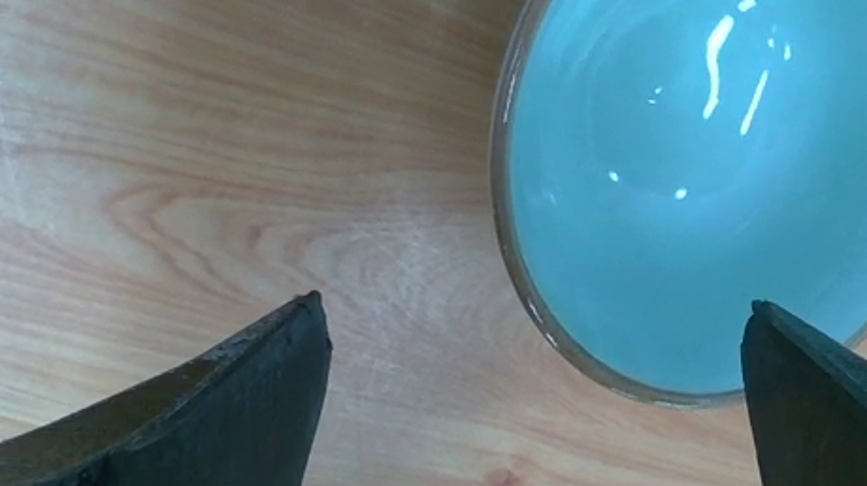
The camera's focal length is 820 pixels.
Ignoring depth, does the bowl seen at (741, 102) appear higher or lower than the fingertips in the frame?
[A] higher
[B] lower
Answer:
A
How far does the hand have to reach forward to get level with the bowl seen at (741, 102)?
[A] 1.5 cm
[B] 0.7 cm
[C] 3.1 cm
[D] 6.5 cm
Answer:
D
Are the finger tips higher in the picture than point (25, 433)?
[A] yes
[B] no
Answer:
A
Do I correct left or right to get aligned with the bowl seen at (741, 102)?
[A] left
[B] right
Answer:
B
